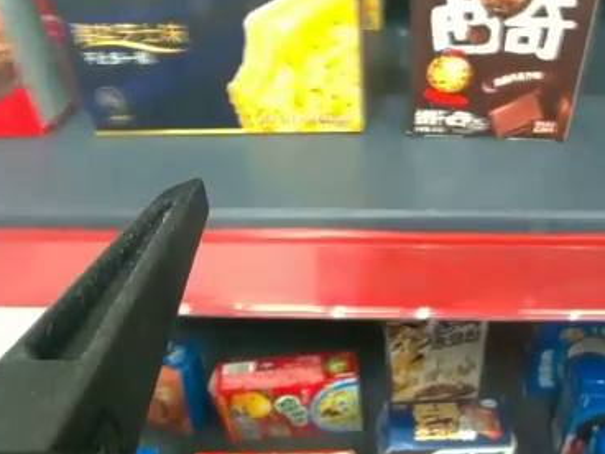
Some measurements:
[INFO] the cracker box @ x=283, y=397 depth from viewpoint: 59.2 centimetres
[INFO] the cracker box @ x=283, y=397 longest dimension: 15.7 centimetres
